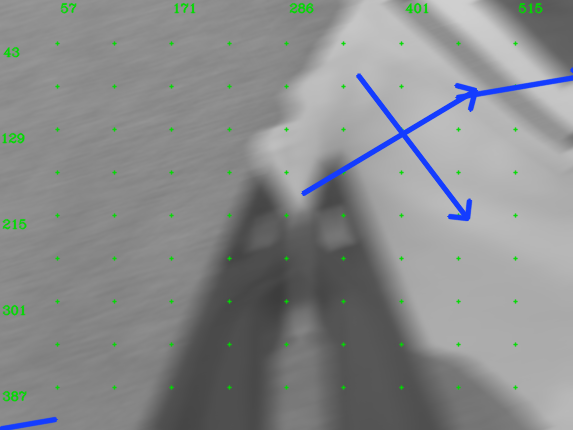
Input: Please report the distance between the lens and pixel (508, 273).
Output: Pixel (508, 273) has a depth from the camera of 0.144 m.
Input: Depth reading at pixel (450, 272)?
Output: The camera is separated from pixel (450, 272) by 0.146 m.
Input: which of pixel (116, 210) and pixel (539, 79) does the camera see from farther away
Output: Ranking pixel (116, 210) and pixel (539, 79) by depth, the farther comes out as pixel (116, 210).
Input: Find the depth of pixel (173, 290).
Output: The depth of pixel (173, 290) is 0.172 m.
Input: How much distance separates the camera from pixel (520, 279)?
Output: Pixel (520, 279) lies at roughly 0.144 m from the camera.
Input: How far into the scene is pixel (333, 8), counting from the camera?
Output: From the viewpoint of this photo, pixel (333, 8) is 0.158 m away.
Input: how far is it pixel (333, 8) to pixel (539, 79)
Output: In the real scene, pixel (333, 8) and pixel (539, 79) are separated by 0.059 m, point to point.
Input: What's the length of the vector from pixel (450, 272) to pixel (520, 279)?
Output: distance from pixel (450, 272) to pixel (520, 279) is roughly 0.017 m
